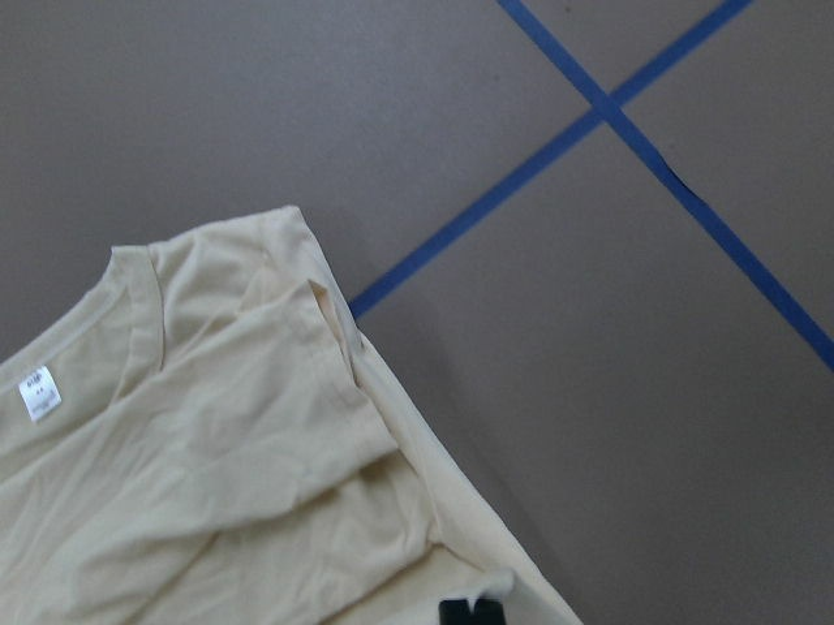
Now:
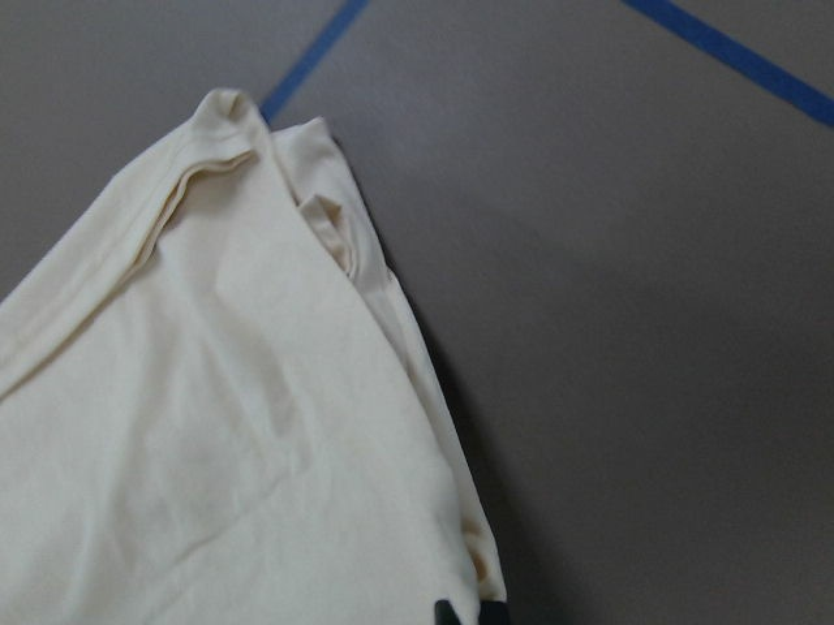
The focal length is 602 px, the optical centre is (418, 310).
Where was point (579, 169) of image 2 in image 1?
[665, 379]
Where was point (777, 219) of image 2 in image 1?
[807, 458]
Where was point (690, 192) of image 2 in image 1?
[747, 420]
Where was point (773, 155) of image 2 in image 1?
[814, 407]
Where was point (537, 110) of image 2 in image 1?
[640, 319]
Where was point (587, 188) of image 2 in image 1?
[669, 396]
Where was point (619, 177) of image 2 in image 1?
[696, 394]
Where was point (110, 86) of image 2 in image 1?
[253, 184]
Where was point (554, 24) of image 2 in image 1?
[666, 251]
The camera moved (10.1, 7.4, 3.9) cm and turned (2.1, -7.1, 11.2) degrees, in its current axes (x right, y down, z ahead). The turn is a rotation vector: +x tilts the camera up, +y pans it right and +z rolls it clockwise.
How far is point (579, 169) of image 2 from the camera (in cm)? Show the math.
Match in image 1: (665, 379)
Lens distortion: small
With the camera's turn undone = (665, 379) rotated by (-2.1, 7.1, -11.2) degrees = (770, 346)
Shift in x = 770 - 579 = 191 px
Pixels from centre = 770 - 418 = 352 px
Depth = (focal length * move right - pixels from centre * move ahead) / shift = (602 * 10.1 - 352 * 3.9) / 191 = (6080.2 - 1372.8) / 191 = 4707.4 / 191 = 24.6 cm
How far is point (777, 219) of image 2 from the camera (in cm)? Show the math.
Match in image 1: (807, 458)
Lens distortion: small
With the camera's turn undone = (807, 458) rotated by (-2.1, 7.1, -11.2) degrees = (953, 402)
Shift in y = 402 - 219 = 183 px
Pixels from centre = 402 - 310 = 92 px
Depth = (focal length * move down - pixels from centre * move ahead) / shift = (602 * 7.4 - 92 * 3.9) / 183 = (4454.8 - 358.8) / 183 = 4096 / 183 = 22.4 cm
